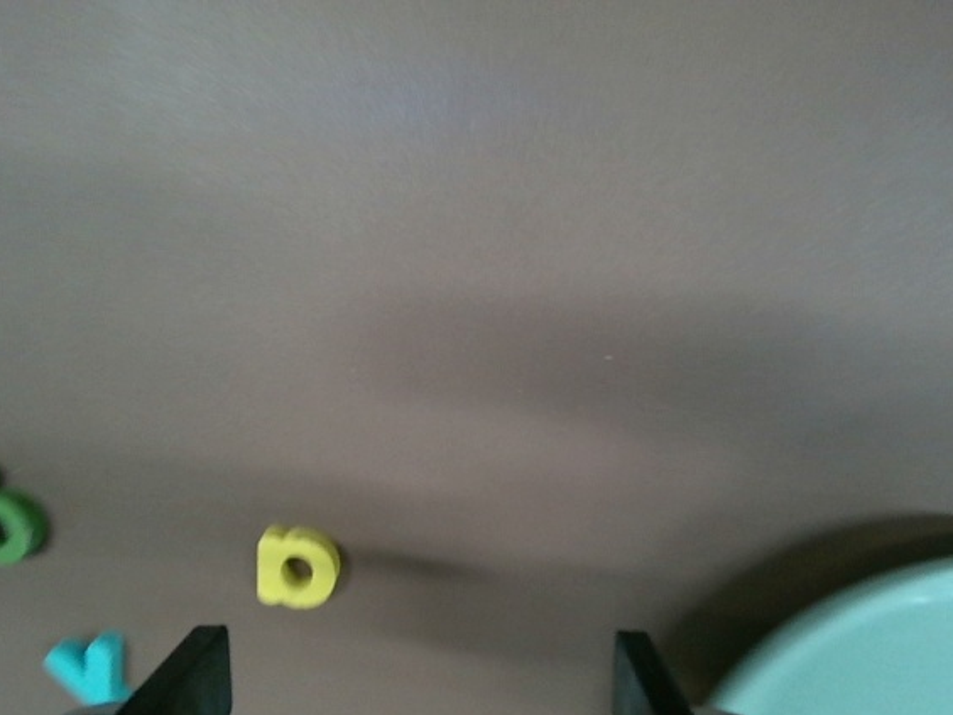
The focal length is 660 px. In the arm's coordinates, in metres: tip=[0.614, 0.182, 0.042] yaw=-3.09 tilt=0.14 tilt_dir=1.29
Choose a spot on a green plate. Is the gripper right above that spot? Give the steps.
Green plate: pixel (882, 651)
Spot straight below the gripper: (442, 557)
Offset right in the image ≈ 0.140 m
Offset up in the image ≈ -0.027 m
Image right, in the arm's axes = (cos(yaw), sin(yaw)) = (cos(-3.09), sin(-3.09)) = (-0.999, -0.052)
Image up, in the arm's axes = (-sin(yaw), cos(yaw)) = (0.052, -0.999)
Move = offset right × image right + offset up × image up = 0.140 × (-0.999, -0.052) + (-0.027) × (0.052, -0.999) = (-0.141, 0.020) m
New position = tip + move = (0.614, 0.182) + (-0.141, 0.020) = (0.473, 0.202) m
Distance to move = √((-0.141)² + 0.020²) = 0.142 m
Lined up (within 0.02 m)? 0.142 ≥ 0.02, so no
